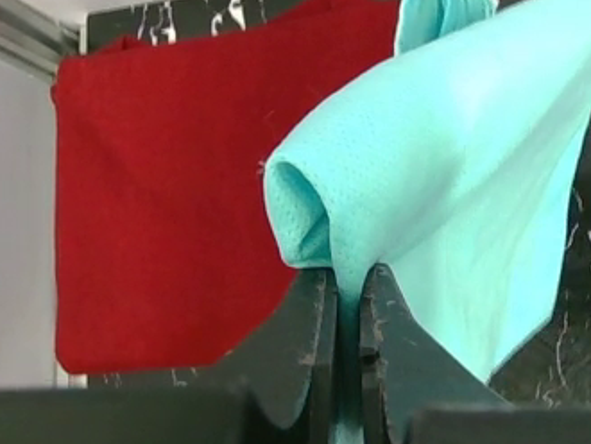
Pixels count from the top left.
Q: the depth at the light teal t-shirt at column 461, row 156? Tell me briefly.
A: I'd say 15.4cm.
Q: Next, the distance between the light teal t-shirt at column 461, row 156 and the dark red t-shirt at column 163, row 197. Tell me briefly.
A: Close to 31.0cm.
Q: Work out how far the dark red t-shirt at column 163, row 197 is from the camera's viewpoint. Tell me briefly.
A: Its depth is about 44.1cm.
Q: Give me the direct distance from the spot at column 427, row 222 to the spot at column 222, row 83. Tell me briefly.
A: They're about 30.7cm apart.
